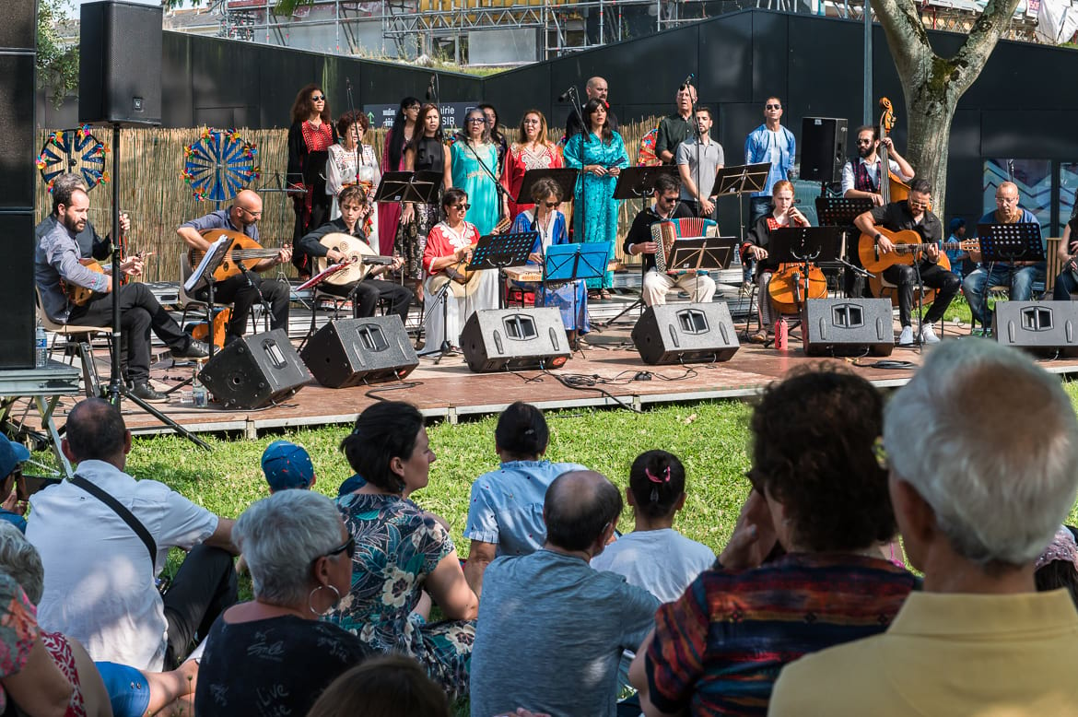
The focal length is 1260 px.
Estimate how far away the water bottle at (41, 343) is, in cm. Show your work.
Endpoints: (40, 319), (39, 367)
Real size ≈ 28.2 cm
Apparent size = √((40 − 39)² + (367 − 319)²) = 48 px
Depth = focal length × real size ÷ apparent size = 1260 × 28.2 ÷ 48 = 740.2 cm
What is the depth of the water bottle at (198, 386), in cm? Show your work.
Endpoints: (196, 363), (202, 407)
Real size ≈ 30.2 cm
Apparent size = √((202 − 196)² + (407 − 363)²) = 44 px
Depth = focal length × real size ÷ apparent size = 1260 × 30.2 ÷ 44 = 864.8 cm
